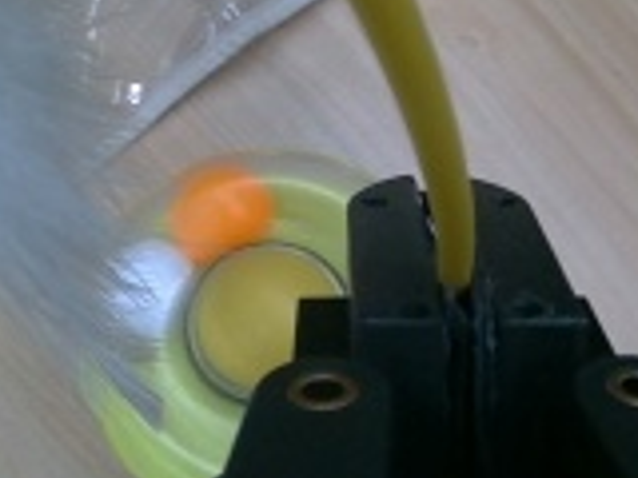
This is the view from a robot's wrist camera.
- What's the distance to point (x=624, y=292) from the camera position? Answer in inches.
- 15 in
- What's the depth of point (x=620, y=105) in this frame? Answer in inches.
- 16 in
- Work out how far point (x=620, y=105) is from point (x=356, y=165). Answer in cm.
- 14 cm
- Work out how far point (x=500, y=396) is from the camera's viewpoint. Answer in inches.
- 3 in
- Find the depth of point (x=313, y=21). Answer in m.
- 0.38 m
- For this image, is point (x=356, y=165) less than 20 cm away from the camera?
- nope
